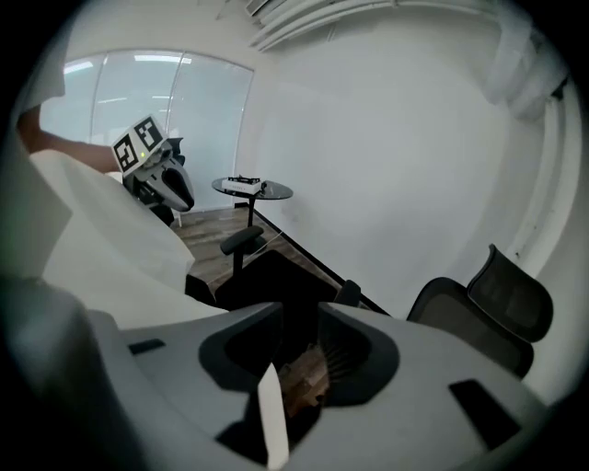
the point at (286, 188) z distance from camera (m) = 1.41
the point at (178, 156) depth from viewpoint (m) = 0.89
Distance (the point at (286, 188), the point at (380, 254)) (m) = 1.10
